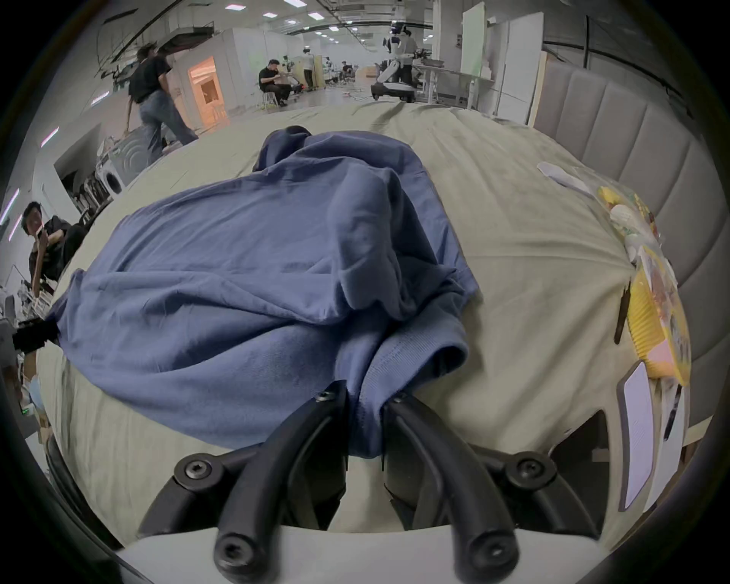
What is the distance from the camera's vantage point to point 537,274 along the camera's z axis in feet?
0.50

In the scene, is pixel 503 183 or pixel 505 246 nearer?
pixel 505 246

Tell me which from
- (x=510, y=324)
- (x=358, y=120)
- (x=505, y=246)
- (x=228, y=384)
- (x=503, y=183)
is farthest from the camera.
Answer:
(x=358, y=120)

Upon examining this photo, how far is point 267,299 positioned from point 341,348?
0.06 metres

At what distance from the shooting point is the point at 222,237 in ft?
0.59

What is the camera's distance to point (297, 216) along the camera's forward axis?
0.18m

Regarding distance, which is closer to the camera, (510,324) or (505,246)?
(510,324)

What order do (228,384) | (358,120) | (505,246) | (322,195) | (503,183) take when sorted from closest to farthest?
(228,384), (505,246), (322,195), (503,183), (358,120)

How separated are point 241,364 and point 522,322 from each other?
0.19 m

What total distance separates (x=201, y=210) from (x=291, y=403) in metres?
0.25

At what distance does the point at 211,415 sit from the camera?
9.9 centimetres

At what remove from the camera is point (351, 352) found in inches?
4.36

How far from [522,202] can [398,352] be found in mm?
256

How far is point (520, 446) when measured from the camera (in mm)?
89

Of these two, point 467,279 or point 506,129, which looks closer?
point 467,279

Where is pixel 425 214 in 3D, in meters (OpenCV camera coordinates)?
(0.054, -0.070, 0.181)

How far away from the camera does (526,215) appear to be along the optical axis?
0.641 ft

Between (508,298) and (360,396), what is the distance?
0.13 metres

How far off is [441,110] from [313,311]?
72.4cm

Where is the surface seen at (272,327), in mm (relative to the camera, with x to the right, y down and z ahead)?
(-58, 22, 124)

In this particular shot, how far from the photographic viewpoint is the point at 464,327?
13.4 centimetres

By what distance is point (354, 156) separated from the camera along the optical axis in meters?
0.21

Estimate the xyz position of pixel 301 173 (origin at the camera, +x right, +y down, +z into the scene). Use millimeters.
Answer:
(-69, -128, 204)
